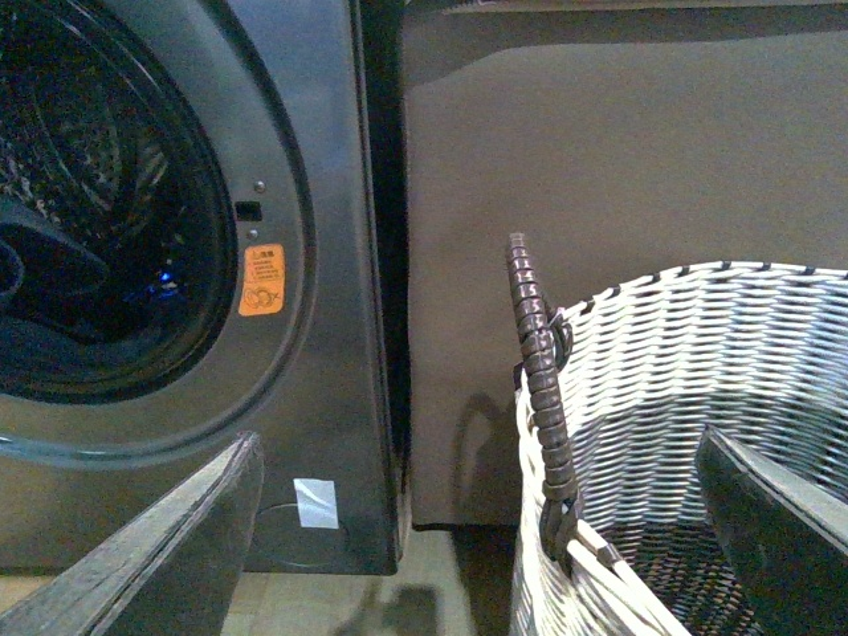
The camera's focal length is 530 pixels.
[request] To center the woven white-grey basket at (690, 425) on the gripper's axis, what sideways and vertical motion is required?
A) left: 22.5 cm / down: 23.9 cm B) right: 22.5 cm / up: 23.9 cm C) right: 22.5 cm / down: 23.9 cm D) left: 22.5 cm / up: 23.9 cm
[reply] C
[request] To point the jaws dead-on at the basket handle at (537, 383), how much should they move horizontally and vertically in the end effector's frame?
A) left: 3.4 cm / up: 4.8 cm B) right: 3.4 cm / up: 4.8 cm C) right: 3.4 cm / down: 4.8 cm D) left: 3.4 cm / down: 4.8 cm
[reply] C
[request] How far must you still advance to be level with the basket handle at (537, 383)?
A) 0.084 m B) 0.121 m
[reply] A
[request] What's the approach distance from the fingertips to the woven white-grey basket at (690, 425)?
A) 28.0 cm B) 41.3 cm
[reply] A
